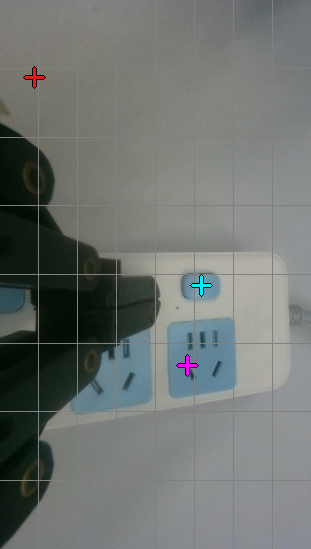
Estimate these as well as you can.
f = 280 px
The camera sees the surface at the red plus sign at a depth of 14.0 cm.
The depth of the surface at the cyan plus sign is 13.0 cm.
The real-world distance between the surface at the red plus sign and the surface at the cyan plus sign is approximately 13.3 cm.
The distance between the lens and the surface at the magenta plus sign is 12.8 cm.
